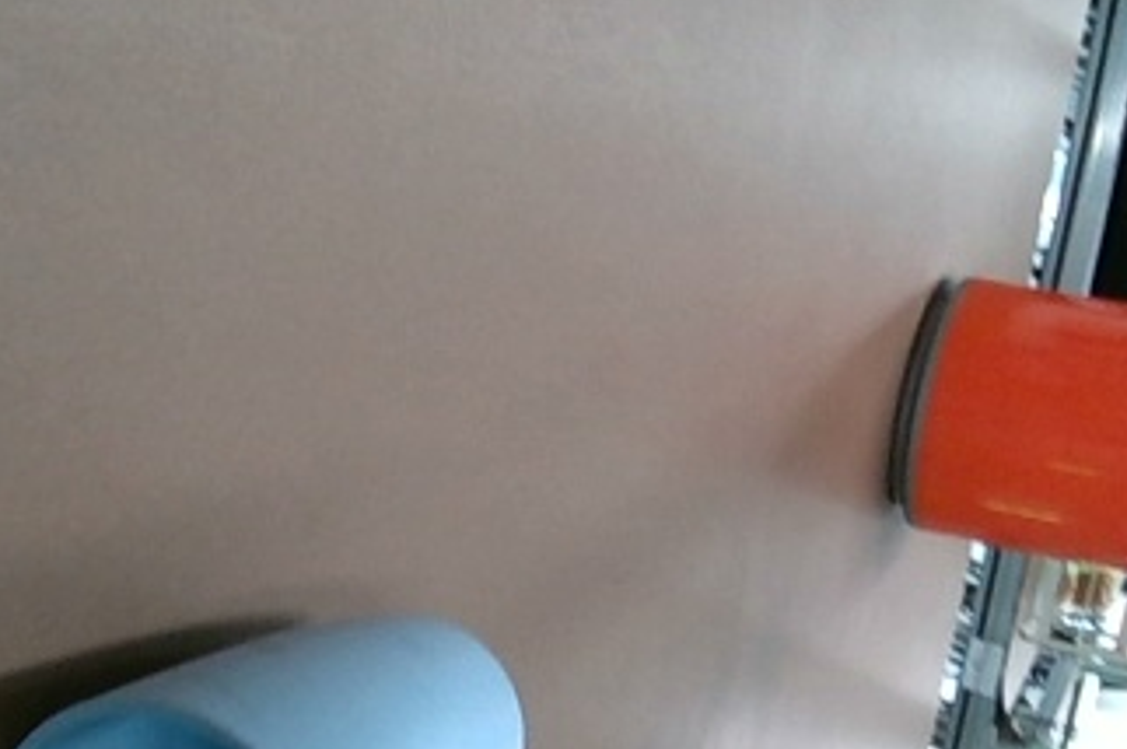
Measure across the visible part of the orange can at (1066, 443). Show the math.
True size ≈ 16.8 cm
Edge pixels: (1046, 555), (1092, 300)
Size in the image = √((1092 - 1046)² + (555 - 300)²) = 259 px
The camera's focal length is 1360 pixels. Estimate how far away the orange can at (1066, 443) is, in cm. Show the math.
Distance from the camera = focal length × true size / size in the image = 1360 × 16.8 / 259 = 88.2 cm
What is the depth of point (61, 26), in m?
0.222
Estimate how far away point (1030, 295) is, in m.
0.899
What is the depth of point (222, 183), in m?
0.265
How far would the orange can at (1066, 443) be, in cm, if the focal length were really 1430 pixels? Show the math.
Distance from the camera = focal length × true size / size in the image = 1430 × 16.8 / 259 = 92.8 cm
